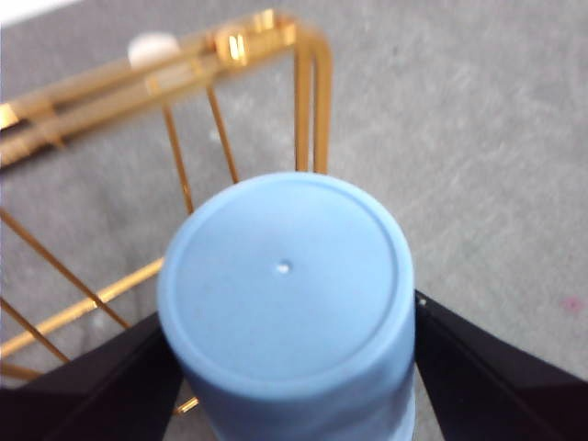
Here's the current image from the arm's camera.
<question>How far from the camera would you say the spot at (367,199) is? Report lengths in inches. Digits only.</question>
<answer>4.1</answer>
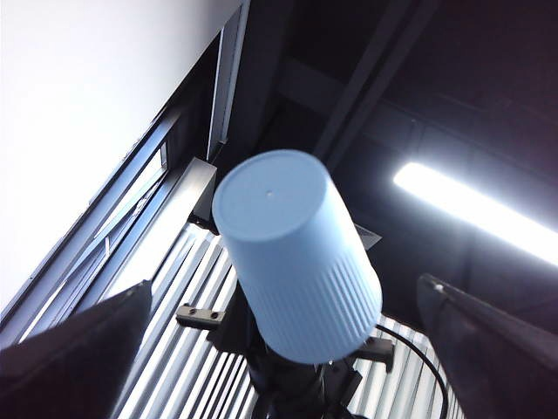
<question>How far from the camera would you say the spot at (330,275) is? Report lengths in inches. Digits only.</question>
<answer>7.9</answer>
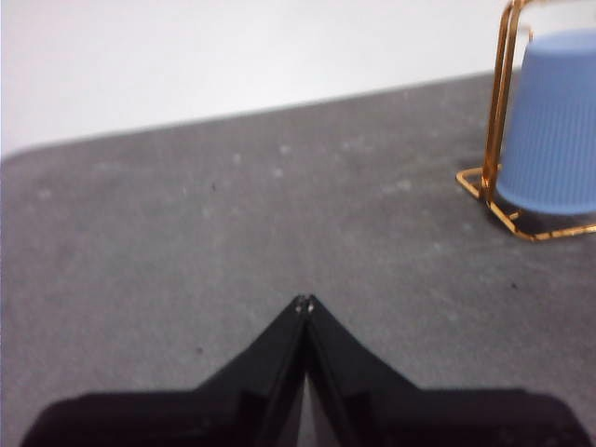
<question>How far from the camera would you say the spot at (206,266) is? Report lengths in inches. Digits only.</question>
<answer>13.9</answer>
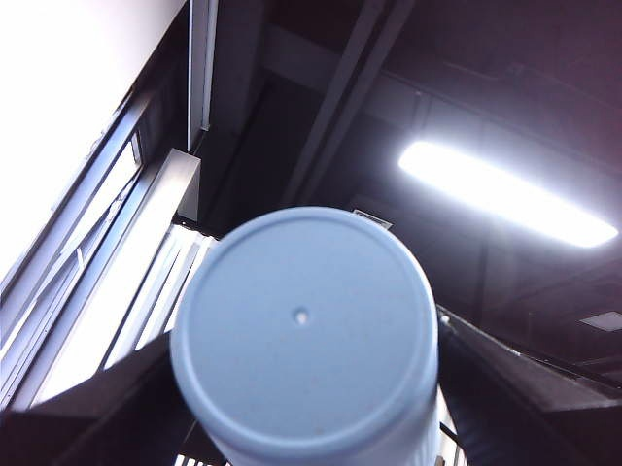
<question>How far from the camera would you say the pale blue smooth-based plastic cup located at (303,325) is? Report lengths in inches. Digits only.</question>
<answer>3.6</answer>
